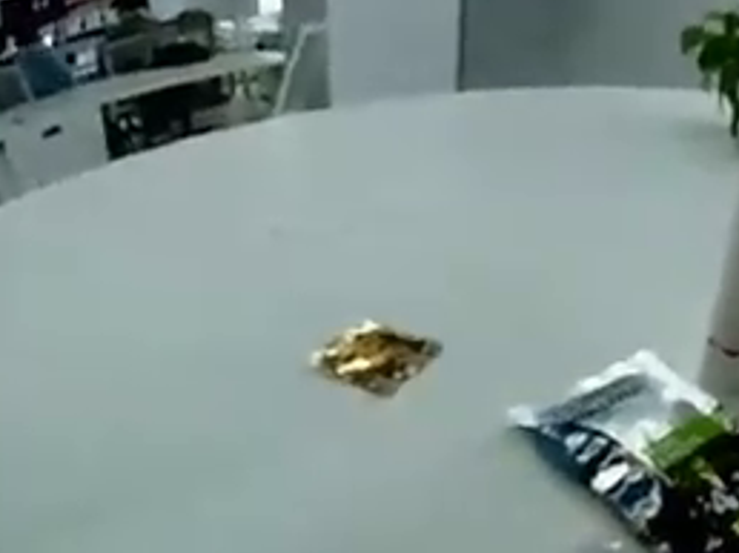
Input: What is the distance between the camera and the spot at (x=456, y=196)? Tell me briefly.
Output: The spot at (x=456, y=196) sits 66.6 centimeters from the camera.
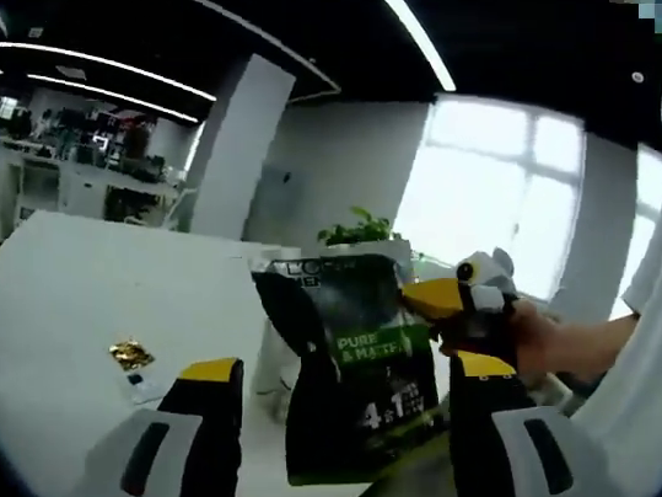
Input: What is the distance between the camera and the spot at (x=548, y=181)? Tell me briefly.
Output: The spot at (x=548, y=181) sits 170.2 centimeters from the camera.
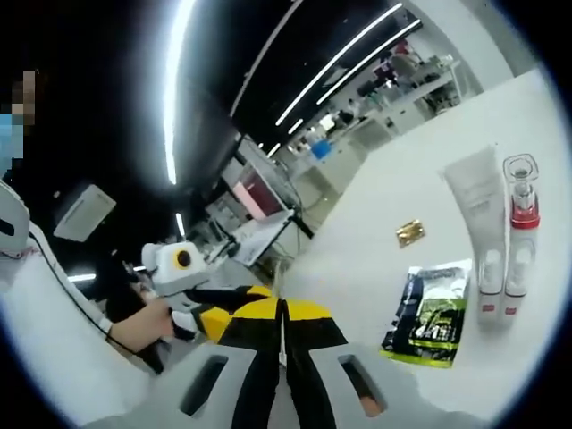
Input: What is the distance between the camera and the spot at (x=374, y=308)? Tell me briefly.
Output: The spot at (x=374, y=308) sits 26.8 centimeters from the camera.
